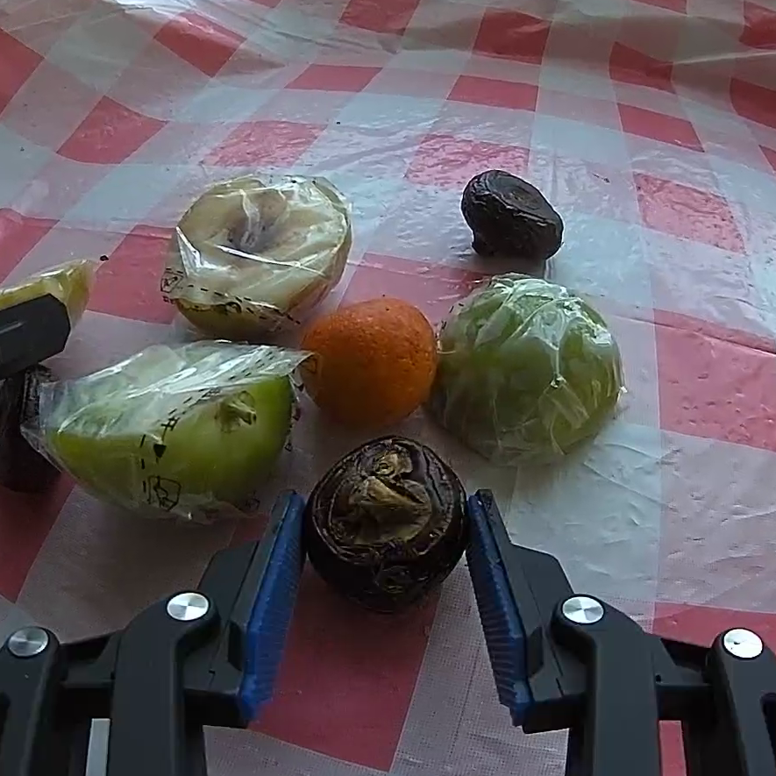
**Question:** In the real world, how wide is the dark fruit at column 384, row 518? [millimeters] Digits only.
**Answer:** 37

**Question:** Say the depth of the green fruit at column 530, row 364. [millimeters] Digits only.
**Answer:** 134

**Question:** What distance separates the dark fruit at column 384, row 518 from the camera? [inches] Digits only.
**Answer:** 4.3

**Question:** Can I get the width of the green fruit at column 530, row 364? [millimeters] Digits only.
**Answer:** 53

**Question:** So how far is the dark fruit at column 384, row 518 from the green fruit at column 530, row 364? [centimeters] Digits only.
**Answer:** 5.4

